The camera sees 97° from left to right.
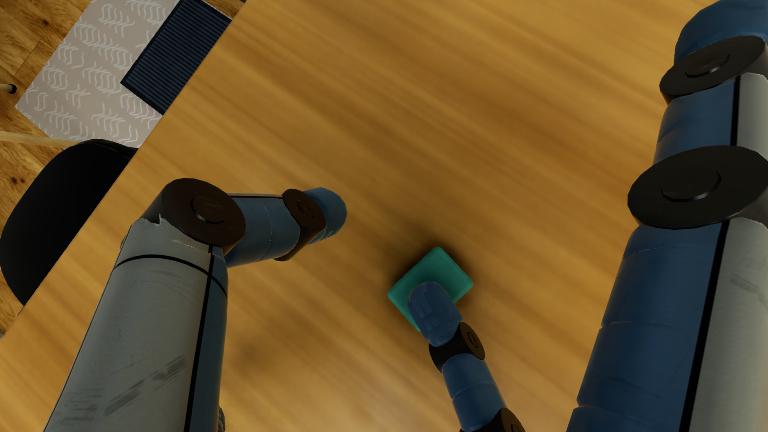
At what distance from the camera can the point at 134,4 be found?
1340 millimetres

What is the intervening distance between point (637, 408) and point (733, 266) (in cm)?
2.2

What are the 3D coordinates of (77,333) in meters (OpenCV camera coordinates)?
(-0.185, 0.071, 0.205)

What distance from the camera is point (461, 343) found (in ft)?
0.425

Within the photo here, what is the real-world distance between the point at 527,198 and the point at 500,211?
15 millimetres

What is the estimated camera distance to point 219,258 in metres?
0.064

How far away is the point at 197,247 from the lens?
6.3 centimetres

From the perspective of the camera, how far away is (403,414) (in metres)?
0.174

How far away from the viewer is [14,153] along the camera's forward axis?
1.344 meters

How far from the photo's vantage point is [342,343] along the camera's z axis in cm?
18.2

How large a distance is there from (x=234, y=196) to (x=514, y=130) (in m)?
0.152

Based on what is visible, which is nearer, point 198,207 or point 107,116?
point 198,207

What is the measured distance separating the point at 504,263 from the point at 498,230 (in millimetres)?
17

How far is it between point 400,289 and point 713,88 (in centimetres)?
13.0

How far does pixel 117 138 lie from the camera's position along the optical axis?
1.283 m

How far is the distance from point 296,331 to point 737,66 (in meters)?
0.191

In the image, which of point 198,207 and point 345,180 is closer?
point 198,207

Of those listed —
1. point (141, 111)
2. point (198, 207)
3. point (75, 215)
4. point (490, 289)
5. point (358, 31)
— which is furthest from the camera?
point (141, 111)

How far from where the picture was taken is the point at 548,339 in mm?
168

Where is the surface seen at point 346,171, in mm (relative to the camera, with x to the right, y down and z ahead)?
(-21, -25, 192)

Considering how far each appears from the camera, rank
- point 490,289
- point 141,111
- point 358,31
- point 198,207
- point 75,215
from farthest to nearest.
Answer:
point 141,111 > point 75,215 > point 358,31 > point 490,289 > point 198,207

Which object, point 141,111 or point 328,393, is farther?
point 141,111

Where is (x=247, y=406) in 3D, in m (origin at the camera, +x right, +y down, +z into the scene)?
(-0.075, 0.104, 0.186)
